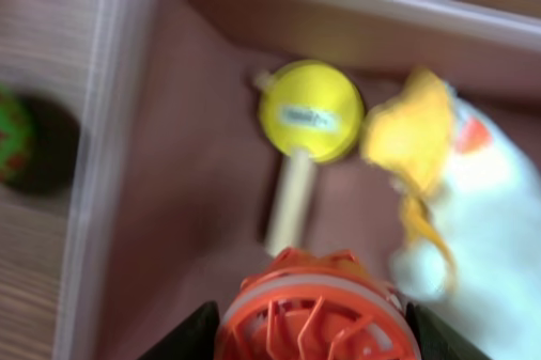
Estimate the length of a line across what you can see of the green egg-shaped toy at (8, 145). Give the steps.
Physical size ≈ 4.7 cm
Edges: (8, 91), (8, 180)
Apparent size = 180 − 91 = 89 px
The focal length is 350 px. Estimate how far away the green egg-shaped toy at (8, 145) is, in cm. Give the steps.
Depth = focal length × physical size ÷ apparent size = 350 × 4.7 ÷ 89 = 18.5 cm
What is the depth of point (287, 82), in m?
0.18
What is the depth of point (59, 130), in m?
0.20
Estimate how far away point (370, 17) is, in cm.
10.7
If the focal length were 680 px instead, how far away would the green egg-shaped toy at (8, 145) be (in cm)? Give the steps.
Depth = focal length × physical size ÷ apparent size = 680 × 4.7 ÷ 89 = 35.9 cm
